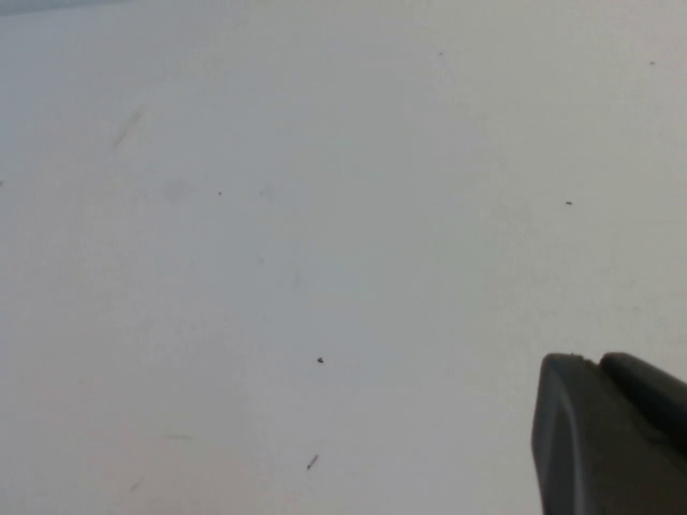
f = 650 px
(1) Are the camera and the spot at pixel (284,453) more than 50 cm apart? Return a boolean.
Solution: False
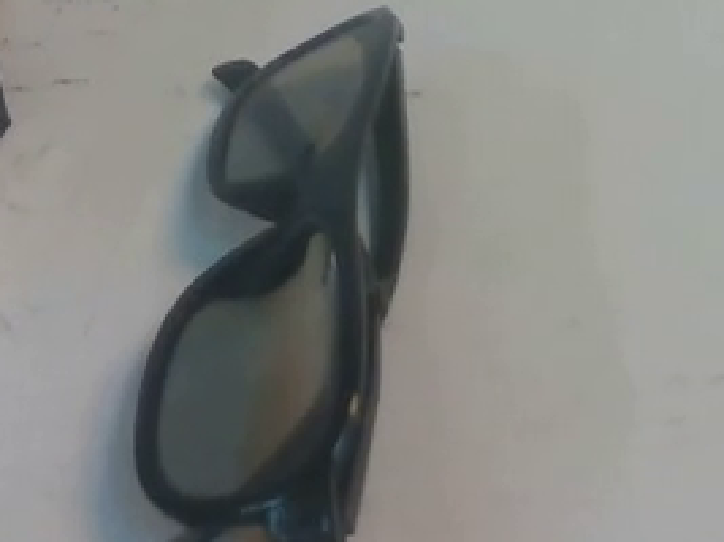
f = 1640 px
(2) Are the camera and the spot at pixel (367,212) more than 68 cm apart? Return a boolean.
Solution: False
